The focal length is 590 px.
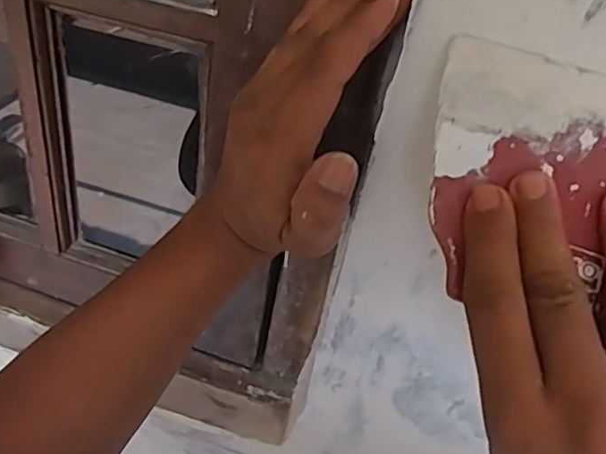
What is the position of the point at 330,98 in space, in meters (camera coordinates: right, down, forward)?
(0.012, -0.055, 0.255)

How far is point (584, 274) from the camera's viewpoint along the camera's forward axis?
0.793ft

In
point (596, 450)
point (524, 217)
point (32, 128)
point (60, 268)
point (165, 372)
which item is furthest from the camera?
point (60, 268)

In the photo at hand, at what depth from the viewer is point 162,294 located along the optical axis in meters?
0.325

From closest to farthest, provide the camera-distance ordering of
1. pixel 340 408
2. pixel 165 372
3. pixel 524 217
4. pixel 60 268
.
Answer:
pixel 524 217, pixel 165 372, pixel 340 408, pixel 60 268

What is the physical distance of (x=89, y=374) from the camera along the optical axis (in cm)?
31.9

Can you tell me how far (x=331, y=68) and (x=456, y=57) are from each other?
0.052 metres

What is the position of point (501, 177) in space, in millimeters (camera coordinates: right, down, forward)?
(80, -20, 246)

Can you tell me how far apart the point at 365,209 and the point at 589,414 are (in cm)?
15.2

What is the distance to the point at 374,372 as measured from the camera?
0.392 m

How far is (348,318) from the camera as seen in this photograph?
0.371 meters

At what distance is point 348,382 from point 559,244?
0.710ft

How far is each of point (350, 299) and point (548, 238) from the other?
0.493ft

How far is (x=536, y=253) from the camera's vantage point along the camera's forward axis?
0.227 m

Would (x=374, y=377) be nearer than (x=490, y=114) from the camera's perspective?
No

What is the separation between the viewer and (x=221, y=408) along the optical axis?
0.490 meters

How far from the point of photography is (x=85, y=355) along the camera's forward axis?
319 mm

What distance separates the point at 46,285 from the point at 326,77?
0.353 m

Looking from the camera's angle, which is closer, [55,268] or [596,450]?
[596,450]

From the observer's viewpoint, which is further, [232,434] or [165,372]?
[232,434]

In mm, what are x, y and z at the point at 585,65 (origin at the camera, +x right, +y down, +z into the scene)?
(114, -65, 247)

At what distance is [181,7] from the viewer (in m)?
0.315

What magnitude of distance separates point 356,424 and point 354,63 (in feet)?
0.918
